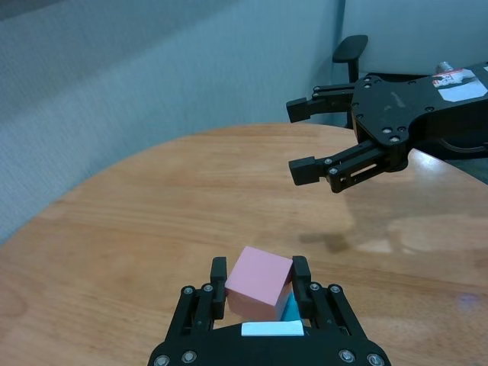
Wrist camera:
<question>I want to know how far the resting cube is from the camera.</question>
<answer>16.0 centimetres.</answer>
<question>In the real world, how wide is the resting cube?</question>
<answer>3.5 centimetres.</answer>
